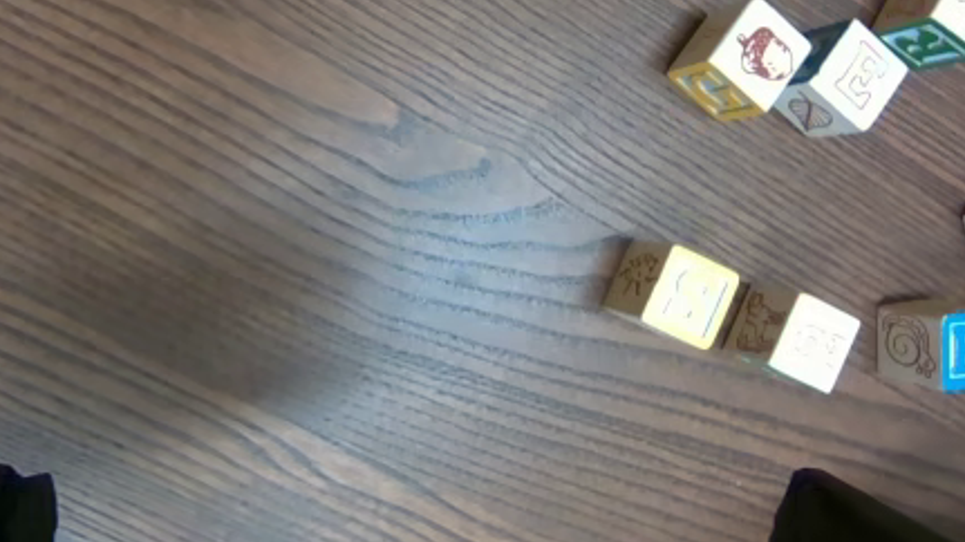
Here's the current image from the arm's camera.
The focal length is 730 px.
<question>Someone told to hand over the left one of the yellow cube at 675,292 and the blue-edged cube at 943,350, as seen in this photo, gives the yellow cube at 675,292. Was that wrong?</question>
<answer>No.</answer>
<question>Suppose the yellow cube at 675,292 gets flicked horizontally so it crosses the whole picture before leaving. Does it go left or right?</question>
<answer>Left.</answer>
